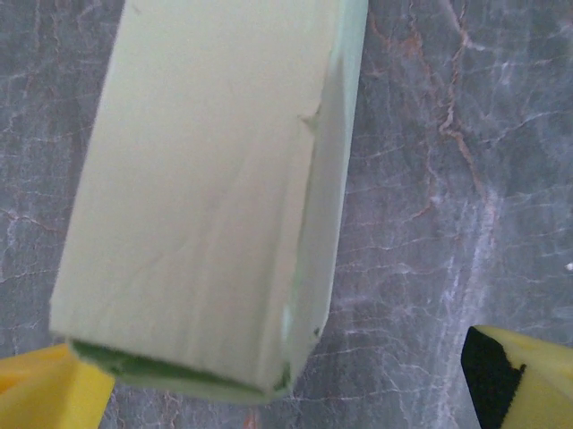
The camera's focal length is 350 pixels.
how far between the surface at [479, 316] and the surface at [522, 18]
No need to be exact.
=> My estimate is 6 inches.
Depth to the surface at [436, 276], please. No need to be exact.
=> About 6 inches from the camera.
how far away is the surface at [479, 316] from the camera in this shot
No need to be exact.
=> Somewhere near 6 inches.
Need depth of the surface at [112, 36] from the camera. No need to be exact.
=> It's about 7 inches away.
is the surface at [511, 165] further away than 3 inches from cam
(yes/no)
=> Yes
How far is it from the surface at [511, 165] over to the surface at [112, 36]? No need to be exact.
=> They're about 8 inches apart.
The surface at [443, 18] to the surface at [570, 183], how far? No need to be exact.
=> About 4 inches apart.
